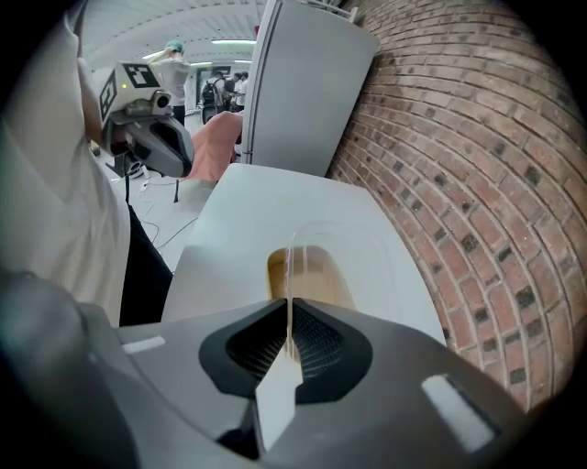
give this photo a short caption gripper over a white table
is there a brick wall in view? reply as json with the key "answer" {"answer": "yes"}
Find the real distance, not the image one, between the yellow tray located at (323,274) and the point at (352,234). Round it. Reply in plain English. I'd say 0.17 m.
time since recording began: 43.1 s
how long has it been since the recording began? 43.1 s
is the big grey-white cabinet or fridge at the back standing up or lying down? it's standing upright.
